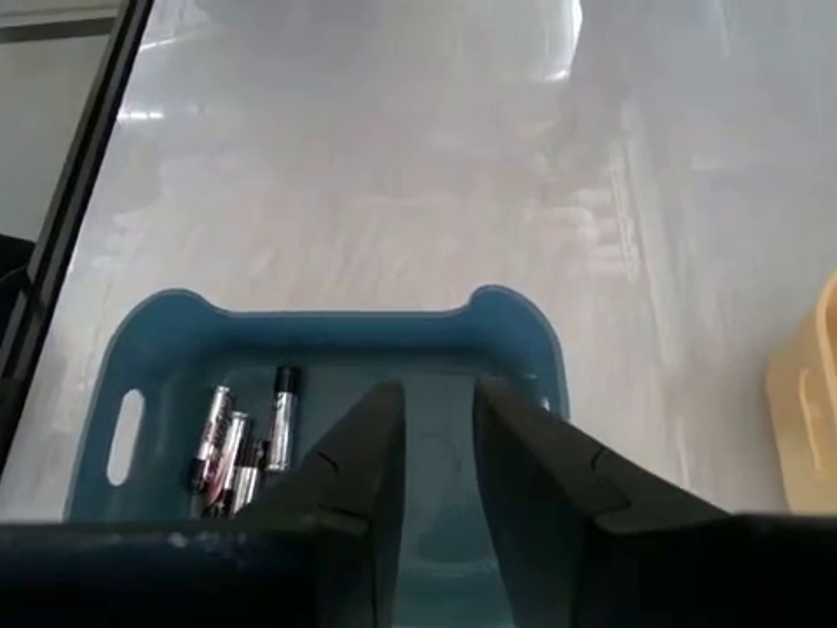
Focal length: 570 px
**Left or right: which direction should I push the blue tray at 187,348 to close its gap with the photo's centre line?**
right

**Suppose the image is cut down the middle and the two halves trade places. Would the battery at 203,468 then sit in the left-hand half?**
no

